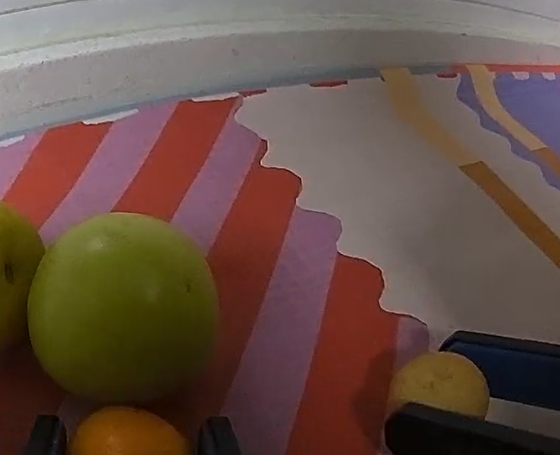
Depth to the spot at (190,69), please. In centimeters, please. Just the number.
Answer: 23
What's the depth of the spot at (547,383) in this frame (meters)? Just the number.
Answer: 0.13
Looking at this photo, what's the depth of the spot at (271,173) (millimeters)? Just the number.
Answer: 222
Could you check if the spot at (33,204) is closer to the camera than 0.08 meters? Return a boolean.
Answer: false
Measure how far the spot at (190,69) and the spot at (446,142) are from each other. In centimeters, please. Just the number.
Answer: 15
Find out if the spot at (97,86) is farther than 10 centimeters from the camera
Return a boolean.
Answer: true
